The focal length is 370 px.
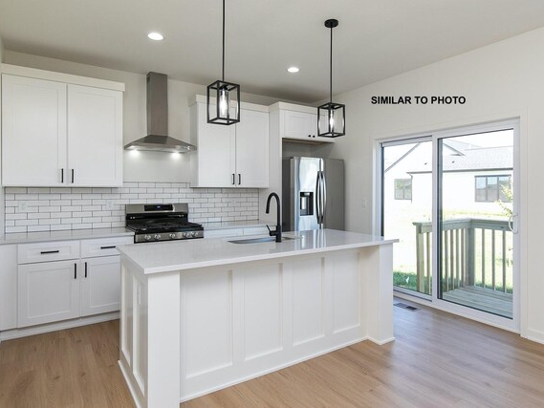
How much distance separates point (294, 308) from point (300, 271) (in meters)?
0.27

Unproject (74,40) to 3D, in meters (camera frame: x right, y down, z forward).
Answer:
(-1.85, -1.53, 3.52)

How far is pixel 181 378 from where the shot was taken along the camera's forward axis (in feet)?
7.59

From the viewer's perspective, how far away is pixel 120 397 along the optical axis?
7.77ft

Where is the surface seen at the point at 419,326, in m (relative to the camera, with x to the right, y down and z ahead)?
(1.43, 1.19, 3.54)

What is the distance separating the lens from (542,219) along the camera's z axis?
311cm

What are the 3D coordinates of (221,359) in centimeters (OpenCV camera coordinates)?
(-34, 104, 246)

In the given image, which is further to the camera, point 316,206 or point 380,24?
point 316,206

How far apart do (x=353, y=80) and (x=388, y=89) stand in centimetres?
45

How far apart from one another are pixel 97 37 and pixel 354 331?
351 cm

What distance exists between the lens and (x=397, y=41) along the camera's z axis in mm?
3446

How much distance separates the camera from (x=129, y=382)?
2.49 m

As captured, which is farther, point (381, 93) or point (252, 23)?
point (381, 93)

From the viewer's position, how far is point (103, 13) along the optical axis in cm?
300

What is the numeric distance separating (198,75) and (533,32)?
3.44 m

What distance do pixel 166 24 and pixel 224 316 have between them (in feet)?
8.08

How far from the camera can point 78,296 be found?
3.63 m

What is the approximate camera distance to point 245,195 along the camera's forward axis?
209 inches

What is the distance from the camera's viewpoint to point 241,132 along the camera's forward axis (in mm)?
4853

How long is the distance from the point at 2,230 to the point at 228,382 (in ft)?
8.93

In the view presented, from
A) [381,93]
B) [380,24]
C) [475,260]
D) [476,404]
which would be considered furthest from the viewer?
[381,93]

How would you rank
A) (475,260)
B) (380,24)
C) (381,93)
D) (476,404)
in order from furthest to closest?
(381,93) > (475,260) > (380,24) > (476,404)

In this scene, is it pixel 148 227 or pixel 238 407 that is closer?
pixel 238 407
